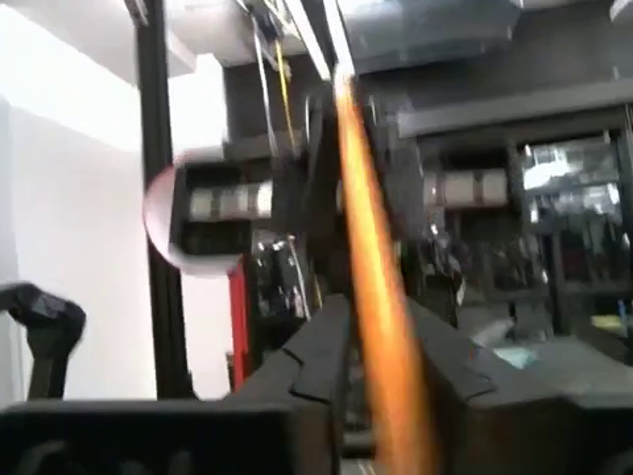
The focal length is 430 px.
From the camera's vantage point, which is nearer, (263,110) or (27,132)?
(27,132)

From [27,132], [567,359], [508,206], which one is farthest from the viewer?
[27,132]

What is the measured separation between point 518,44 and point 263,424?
3771mm

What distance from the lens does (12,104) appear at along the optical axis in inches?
102.83

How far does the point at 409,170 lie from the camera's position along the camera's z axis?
192 mm

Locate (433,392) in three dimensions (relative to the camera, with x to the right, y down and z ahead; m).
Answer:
(0.020, 0.026, 0.072)

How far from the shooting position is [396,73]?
327.8 cm

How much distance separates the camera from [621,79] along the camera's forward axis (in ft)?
9.996

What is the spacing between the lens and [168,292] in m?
0.602

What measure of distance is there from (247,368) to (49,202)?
272.5 centimetres

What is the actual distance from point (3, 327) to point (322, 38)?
7.709 feet

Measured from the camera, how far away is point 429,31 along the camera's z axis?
285.2 centimetres

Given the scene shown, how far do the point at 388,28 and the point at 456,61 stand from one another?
0.737 meters

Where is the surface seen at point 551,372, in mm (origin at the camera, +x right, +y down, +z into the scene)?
(509, 292, 904)

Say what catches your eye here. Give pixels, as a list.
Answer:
- pencil [371,264]

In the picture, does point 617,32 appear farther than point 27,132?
Yes

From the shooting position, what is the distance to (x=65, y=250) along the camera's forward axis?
108.75 inches

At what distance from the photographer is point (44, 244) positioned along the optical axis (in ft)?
8.746
